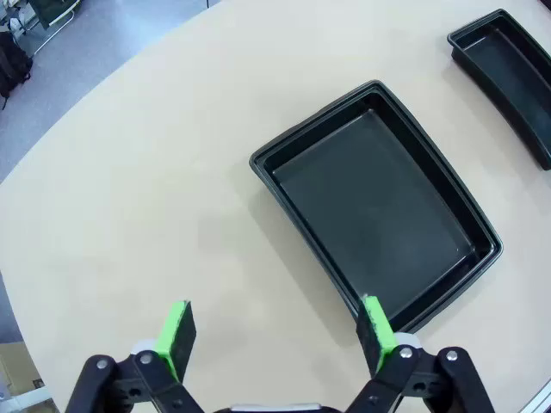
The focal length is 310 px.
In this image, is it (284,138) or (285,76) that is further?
(285,76)

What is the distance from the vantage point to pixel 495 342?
0.222 metres

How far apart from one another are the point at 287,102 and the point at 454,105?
0.172 meters

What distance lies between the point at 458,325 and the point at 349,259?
4.80 inches

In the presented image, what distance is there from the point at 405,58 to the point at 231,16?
20.7 centimetres

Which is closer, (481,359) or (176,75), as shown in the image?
(481,359)

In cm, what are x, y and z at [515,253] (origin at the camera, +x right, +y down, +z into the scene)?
(23.2, 4.2, 23.4)

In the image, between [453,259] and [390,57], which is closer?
[453,259]

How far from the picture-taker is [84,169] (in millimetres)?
304

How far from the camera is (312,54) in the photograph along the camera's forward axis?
295 mm

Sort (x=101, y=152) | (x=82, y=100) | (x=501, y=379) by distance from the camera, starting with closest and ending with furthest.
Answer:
(x=501, y=379) → (x=101, y=152) → (x=82, y=100)

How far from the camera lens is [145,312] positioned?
26.6 centimetres

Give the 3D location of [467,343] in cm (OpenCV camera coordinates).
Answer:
(17.4, 12.2, 22.6)

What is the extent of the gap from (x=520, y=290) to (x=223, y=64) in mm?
384

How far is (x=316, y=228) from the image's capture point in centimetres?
26.1

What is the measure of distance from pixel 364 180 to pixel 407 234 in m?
0.061

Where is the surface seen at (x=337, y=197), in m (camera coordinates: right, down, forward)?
(0.054, -0.011, 0.264)

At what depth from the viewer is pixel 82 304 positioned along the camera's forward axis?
275 mm

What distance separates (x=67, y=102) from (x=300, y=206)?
1.574m

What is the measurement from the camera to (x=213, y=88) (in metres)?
0.300

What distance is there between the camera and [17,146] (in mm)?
1268

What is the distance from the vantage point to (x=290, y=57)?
0.297 m

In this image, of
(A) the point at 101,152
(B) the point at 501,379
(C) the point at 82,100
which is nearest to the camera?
(B) the point at 501,379
